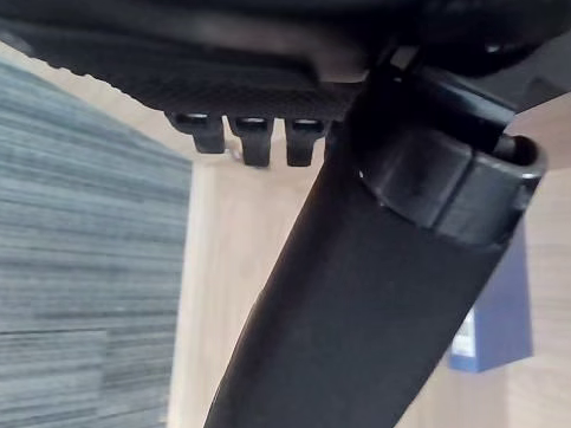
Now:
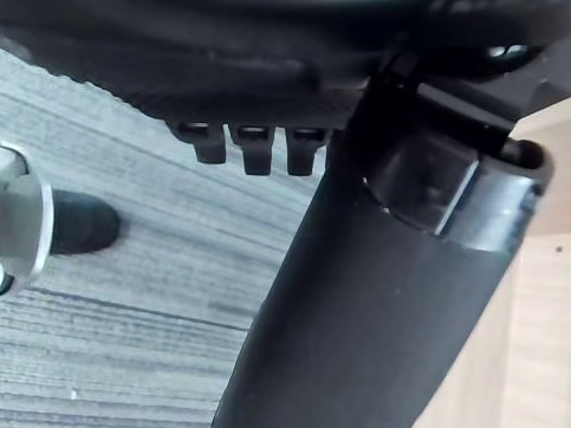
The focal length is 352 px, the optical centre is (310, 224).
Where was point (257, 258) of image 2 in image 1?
[78, 264]
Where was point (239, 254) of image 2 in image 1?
[58, 265]
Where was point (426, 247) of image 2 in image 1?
moved
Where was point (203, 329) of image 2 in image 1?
[33, 337]
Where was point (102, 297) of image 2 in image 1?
out of view
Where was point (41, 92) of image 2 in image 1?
out of view
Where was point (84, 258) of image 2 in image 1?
out of view
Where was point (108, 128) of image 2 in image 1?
out of view
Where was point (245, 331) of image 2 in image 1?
[79, 329]
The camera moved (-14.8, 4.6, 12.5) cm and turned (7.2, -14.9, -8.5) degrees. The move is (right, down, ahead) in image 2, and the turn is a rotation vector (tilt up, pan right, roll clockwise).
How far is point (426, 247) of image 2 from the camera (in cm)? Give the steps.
In image 1: it moved, so can't triangulate
Depth by eye ~ 4.8 cm
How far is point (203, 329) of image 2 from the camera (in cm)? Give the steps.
In image 1: (33, 337)
Lens distortion: small
Corrected for the turn = (33, 337) rotated by (-7.2, 14.9, 8.5) degrees = (137, 334)
Shift in x = 137 - 203 = -66 px
Pixels from centre = 137 - 310 = -173 px
Depth = (focal length * move right - pixels from centre * move ahead) / shift = (352 * (-14.8) - (-173) * 12.5) / (-66) = (-5209.6 - (-2162.5)) / (-66) = -3047.1 / (-66) = 46.2 cm
